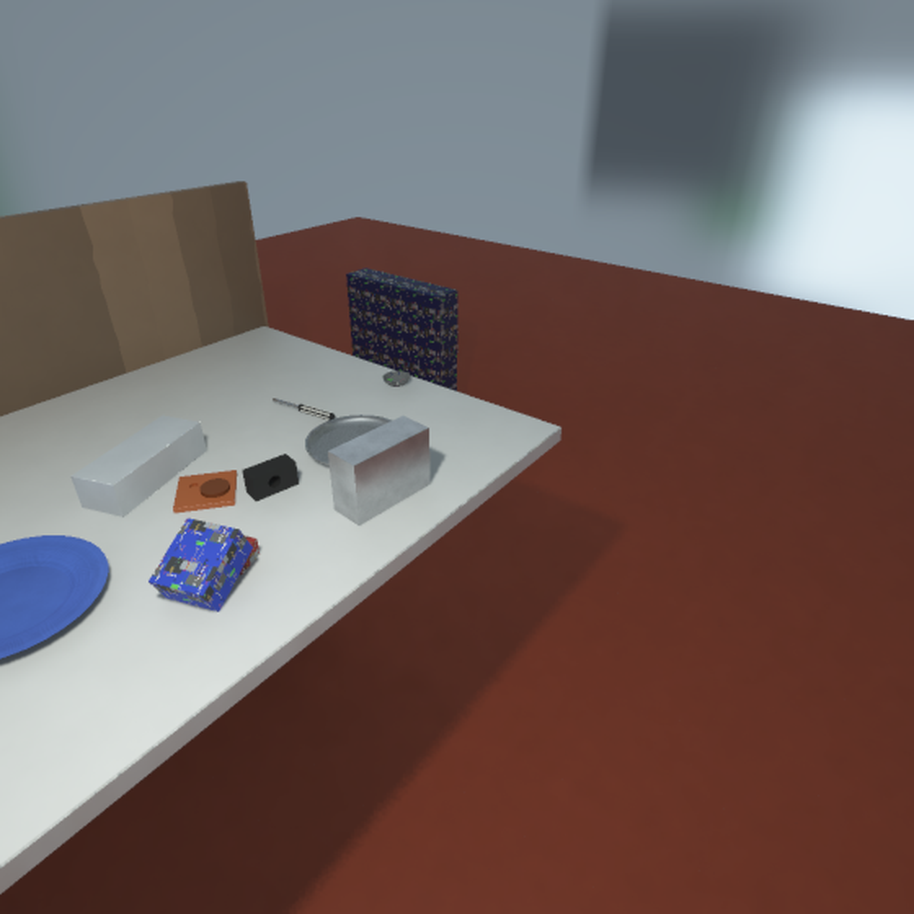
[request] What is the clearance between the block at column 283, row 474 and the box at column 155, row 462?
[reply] 5 inches
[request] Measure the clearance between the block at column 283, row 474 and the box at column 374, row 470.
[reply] 4 inches
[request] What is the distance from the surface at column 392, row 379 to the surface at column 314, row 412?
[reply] 8 inches
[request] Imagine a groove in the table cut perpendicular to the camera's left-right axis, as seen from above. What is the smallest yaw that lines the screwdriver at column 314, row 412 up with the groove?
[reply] 61°
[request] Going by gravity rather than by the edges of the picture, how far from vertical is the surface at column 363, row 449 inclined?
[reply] 89°
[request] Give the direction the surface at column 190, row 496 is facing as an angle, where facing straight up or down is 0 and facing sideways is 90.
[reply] 1°
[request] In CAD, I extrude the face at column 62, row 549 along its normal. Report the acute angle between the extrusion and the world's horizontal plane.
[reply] 76°
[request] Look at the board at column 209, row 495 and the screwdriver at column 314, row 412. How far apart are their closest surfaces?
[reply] 8 inches
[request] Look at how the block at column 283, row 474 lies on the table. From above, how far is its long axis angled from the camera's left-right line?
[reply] 42°
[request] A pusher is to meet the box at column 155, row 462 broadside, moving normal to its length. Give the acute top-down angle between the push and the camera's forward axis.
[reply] 72°
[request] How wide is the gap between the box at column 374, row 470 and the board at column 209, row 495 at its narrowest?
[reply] 6 inches
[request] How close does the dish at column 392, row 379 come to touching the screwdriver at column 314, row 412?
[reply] 6 inches
